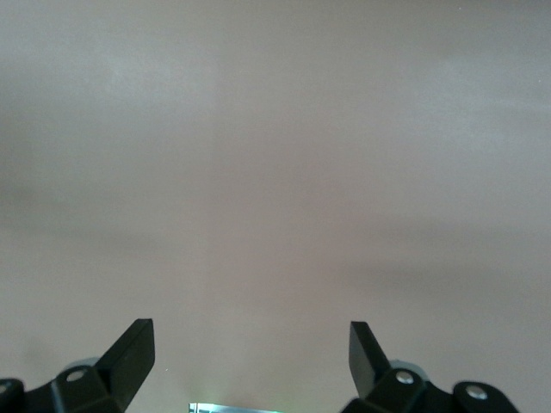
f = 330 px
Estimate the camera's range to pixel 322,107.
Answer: About 0.543 m
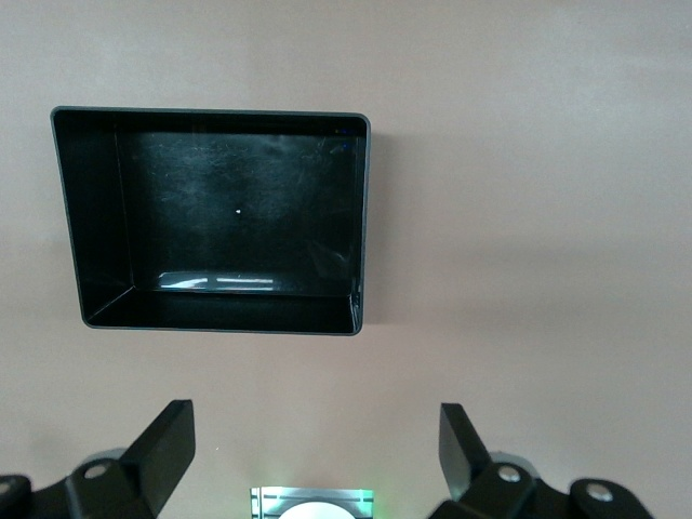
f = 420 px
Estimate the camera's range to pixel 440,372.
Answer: About 0.602 m
